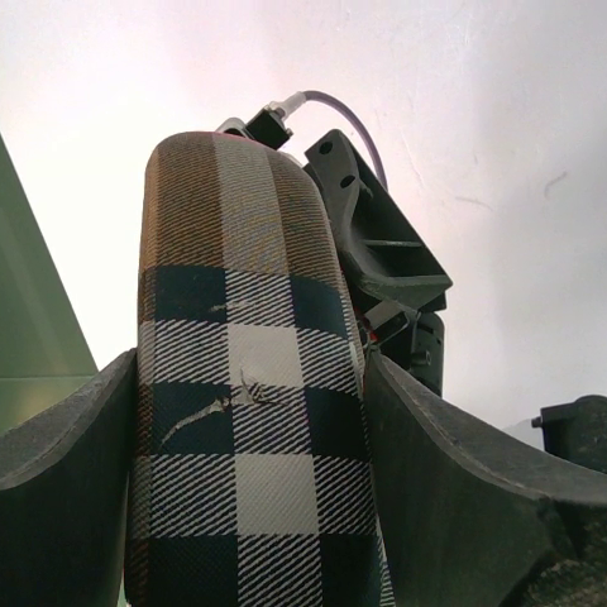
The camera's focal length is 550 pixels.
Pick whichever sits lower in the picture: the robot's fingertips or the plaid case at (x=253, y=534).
The plaid case at (x=253, y=534) is lower in the picture.
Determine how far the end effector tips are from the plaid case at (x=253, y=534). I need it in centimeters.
Distance is 4.9 cm.
